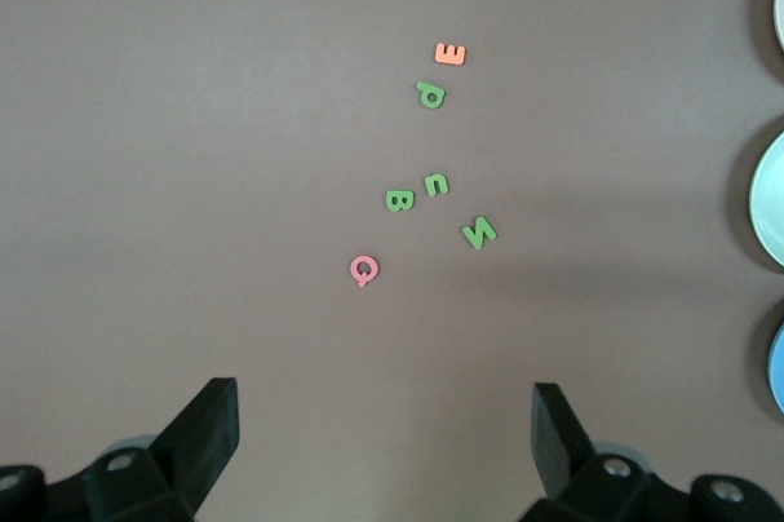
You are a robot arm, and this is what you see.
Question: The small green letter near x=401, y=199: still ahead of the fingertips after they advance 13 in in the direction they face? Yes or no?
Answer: yes

